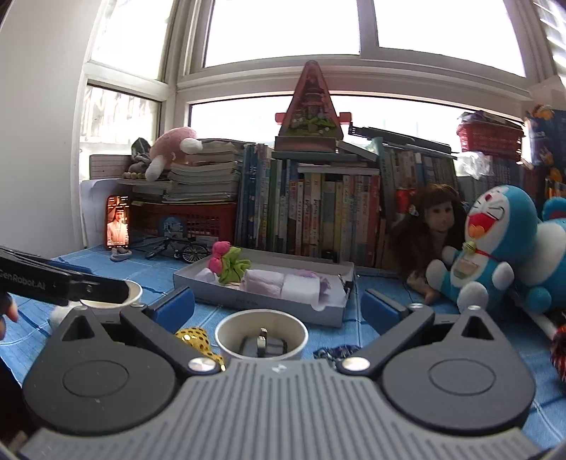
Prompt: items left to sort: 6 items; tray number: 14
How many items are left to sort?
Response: 6 items

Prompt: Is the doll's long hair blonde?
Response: No, the doll's hair is brown.

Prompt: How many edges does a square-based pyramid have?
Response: Eight edges

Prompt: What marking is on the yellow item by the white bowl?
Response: Dark spots or patches

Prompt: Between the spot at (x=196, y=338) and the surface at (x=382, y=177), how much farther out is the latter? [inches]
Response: Approx. 13.7 in

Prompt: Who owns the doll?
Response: I can't tell from the photo who owns the doll.

